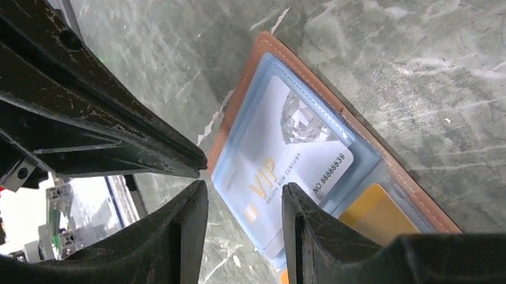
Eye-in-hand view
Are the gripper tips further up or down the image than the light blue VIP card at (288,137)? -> down
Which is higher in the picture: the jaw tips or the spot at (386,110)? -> the spot at (386,110)
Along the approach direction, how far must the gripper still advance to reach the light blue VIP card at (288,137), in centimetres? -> 2.9 centimetres
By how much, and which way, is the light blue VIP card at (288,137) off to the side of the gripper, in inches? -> right 0.7 inches
